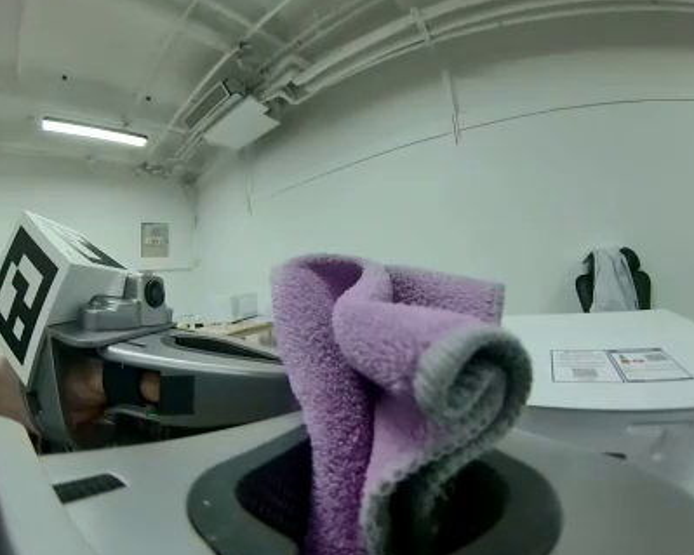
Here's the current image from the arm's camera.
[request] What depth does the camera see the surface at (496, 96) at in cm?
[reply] approximately 153 centimeters
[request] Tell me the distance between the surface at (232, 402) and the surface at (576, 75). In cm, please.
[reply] approximately 244 centimeters
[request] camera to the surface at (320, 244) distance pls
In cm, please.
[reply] approximately 255 centimeters
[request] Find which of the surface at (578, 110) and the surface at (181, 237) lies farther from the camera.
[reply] the surface at (181, 237)
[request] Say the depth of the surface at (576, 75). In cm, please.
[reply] approximately 116 centimeters
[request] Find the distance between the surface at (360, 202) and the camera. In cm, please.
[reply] approximately 227 centimeters
